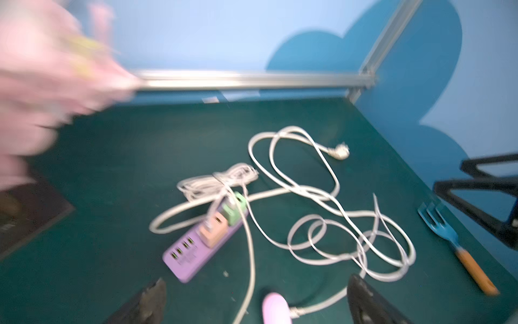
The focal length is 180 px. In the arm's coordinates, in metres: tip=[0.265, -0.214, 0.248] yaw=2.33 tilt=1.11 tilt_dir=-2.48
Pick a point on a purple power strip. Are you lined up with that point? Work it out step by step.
Purple power strip: at (195, 255)
Where the gripper would land, going straight down: (225, 304)
Offset right in the picture ~ -0.056 m
Offset up in the picture ~ 0.059 m
Picture right, in the arm's axes = (cos(yaw), sin(yaw)) = (cos(2.33), sin(2.33)) = (-0.688, 0.725)
Picture up, in the arm's axes = (-sin(yaw), cos(yaw)) = (-0.725, -0.688)
Move = offset right * picture right + offset up * picture up = -0.056 * (-0.688, 0.725) + 0.059 * (-0.725, -0.688) = (-0.004, -0.081) m
New position = tip + move = (0.265, -0.214) + (-0.004, -0.081) = (0.261, -0.295) m
Length of the move = sqrt((-0.004)**2 + (-0.081)**2) = 0.081 m
Lined up (within 0.02 m)? 0.081 >= 0.02, so no
